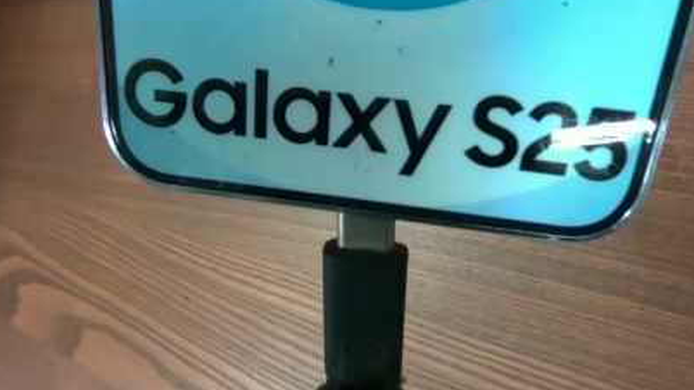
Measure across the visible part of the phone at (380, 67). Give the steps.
Real span ≈ 6.5 cm
Edges: (102, 67), (681, 67)
Apparent span = 681 - 102 = 579 px
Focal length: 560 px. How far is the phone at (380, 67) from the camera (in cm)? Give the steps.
Distance = focal length * real span / apparent span = 560 * 6.5 / 579 = 6.3 cm
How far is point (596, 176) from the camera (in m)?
0.061
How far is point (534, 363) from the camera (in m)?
0.328
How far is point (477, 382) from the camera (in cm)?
34.4
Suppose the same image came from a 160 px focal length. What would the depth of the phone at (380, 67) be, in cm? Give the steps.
Distance = focal length * real span / apparent span = 160 * 6.5 / 579 = 1.8 cm
